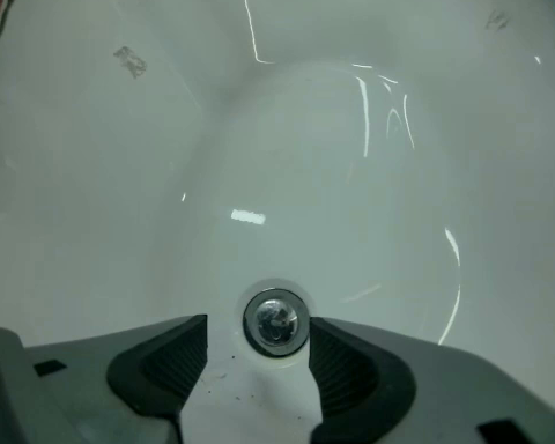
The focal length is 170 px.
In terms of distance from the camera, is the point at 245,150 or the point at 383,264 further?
the point at 245,150

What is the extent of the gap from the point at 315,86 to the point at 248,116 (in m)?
0.194

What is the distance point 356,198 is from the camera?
262mm

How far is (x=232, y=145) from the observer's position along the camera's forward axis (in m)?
0.323

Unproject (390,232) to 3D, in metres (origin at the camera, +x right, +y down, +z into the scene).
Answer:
(0.168, 0.015, 0.240)

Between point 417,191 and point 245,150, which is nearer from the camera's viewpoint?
point 417,191

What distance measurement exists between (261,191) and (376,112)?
301 millimetres

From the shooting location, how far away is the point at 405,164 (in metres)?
0.264

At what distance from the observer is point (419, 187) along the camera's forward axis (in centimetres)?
24.8

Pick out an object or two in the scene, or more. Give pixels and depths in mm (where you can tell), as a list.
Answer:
- bathtub [337, 160]: 287 mm
- drain stopper [275, 323]

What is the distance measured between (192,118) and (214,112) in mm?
65

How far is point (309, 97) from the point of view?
359mm

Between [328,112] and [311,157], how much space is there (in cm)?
13.5

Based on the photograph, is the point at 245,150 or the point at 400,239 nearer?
the point at 400,239

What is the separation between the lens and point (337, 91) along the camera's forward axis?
36.1 cm

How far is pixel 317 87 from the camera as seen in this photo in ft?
1.233

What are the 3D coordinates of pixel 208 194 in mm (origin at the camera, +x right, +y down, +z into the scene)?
(-116, -47, 280)

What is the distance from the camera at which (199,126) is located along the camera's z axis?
12.27 inches
